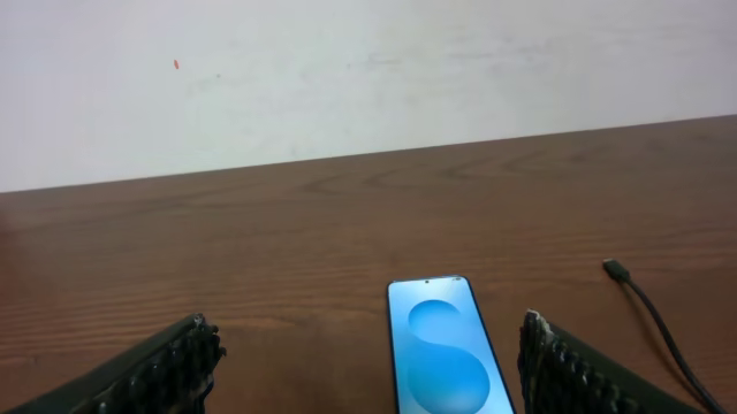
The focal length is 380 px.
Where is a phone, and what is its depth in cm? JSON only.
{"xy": [449, 381], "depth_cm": 25.3}
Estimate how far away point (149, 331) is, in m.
0.319
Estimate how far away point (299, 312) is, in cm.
32.8
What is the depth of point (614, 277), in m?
0.336
